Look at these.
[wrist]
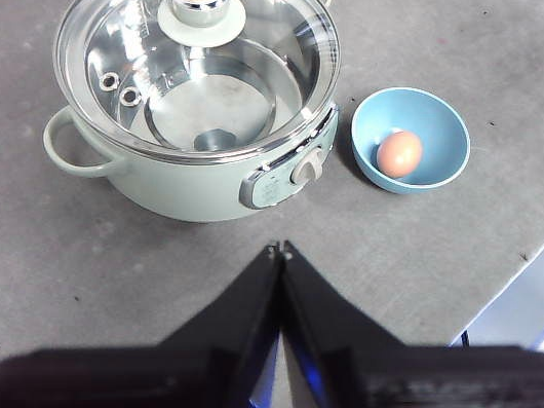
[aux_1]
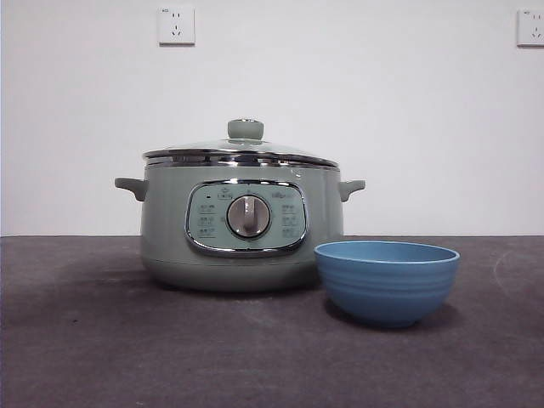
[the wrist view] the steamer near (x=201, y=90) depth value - 50.9 centimeters
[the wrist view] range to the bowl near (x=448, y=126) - 48.6 centimeters
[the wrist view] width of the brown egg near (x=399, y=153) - 4.4 centimeters
